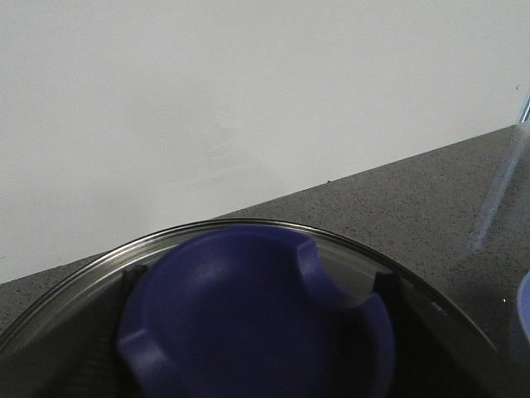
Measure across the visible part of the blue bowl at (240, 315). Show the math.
Real size: about 5.7 cm
Edges: (124, 311), (387, 311)
Apparent size = 387 - 124 = 263 px
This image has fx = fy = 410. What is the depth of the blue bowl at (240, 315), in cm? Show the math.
Depth = focal length * real size / apparent size = 410 * 5.7 / 263 = 8.9 cm
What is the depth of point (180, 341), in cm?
8.9
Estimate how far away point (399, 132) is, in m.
0.505
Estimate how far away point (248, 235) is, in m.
0.101
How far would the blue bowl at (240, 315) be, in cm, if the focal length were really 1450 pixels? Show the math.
Depth = focal length * real size / apparent size = 1450 * 5.7 / 263 = 31.4 cm
